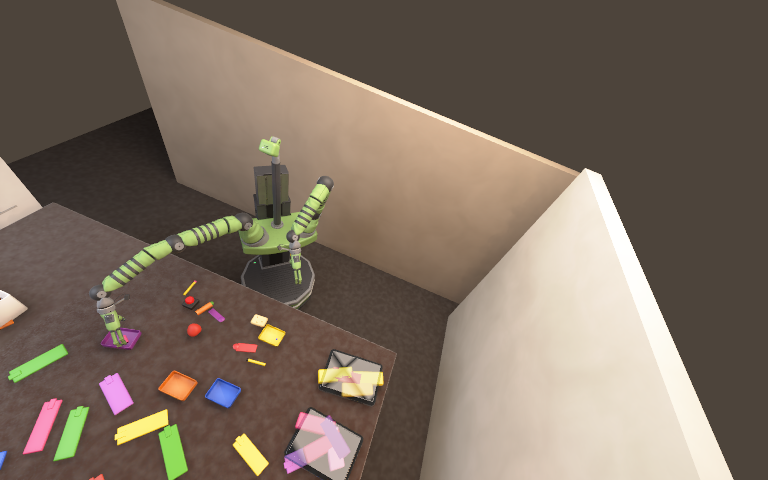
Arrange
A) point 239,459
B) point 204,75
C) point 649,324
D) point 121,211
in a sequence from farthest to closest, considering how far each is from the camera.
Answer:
point 121,211, point 204,75, point 239,459, point 649,324

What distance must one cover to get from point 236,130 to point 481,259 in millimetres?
2533

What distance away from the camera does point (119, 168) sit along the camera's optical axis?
327.4cm

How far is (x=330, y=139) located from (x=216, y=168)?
146.0 cm

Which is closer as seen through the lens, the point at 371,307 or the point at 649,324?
the point at 649,324

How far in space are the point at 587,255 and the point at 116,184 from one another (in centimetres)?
429.8

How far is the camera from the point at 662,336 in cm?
94.7

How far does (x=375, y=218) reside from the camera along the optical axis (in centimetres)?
278.3

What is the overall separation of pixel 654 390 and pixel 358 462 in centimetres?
133.7

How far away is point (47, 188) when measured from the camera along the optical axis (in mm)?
2883

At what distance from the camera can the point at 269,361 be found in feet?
5.564

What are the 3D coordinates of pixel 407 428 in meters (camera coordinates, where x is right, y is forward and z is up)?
(0.189, 2.322, -1.518)

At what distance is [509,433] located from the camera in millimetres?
1377

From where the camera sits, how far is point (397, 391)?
248.5 centimetres

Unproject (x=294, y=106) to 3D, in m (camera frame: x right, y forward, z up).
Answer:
(-0.701, 2.257, 1.045)

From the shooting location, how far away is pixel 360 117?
215.1 centimetres

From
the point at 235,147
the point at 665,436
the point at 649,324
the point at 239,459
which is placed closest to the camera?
the point at 665,436

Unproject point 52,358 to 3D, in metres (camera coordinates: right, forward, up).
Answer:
(-1.659, 1.442, -0.593)

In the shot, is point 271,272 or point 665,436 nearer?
point 665,436

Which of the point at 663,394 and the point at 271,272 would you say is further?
the point at 271,272

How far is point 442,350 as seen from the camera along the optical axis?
2832mm

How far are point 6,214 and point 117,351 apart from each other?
127.3 centimetres

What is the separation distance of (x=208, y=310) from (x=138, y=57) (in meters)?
2.255
